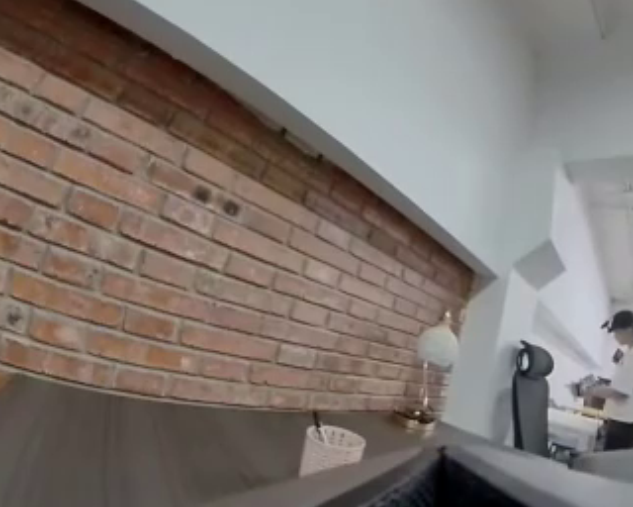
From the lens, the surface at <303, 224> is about 0.825 m away.
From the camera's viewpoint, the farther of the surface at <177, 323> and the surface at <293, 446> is the surface at <177, 323>.
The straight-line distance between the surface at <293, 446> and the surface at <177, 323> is 0.355 m.
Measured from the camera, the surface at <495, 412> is 1.010 m away.
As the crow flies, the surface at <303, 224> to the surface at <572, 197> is 1.532 m.
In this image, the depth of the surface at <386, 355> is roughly 0.960 m.
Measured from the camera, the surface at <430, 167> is 0.908 m away.
